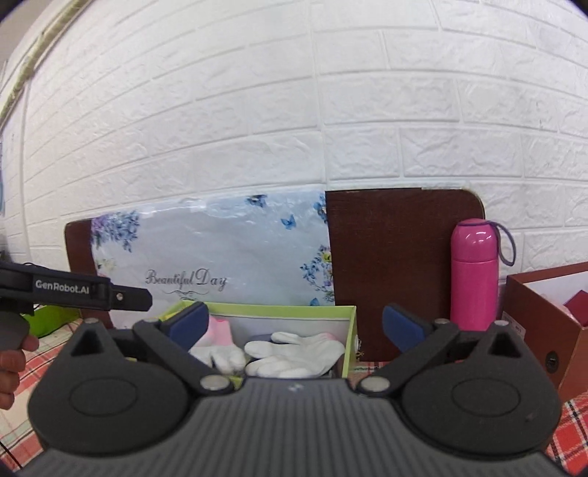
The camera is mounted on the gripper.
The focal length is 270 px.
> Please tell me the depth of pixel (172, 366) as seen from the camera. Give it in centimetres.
It's about 6.1 centimetres away.
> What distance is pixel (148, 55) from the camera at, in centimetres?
Pixel (148, 55) sits about 38.9 centimetres away.
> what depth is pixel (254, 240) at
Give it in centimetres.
Roughly 37.5 centimetres from the viewpoint.
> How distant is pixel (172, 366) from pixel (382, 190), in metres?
The distance is about 0.316 metres.
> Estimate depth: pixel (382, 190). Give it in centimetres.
Looks like 32.8 centimetres.
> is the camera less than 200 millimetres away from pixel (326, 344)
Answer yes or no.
no
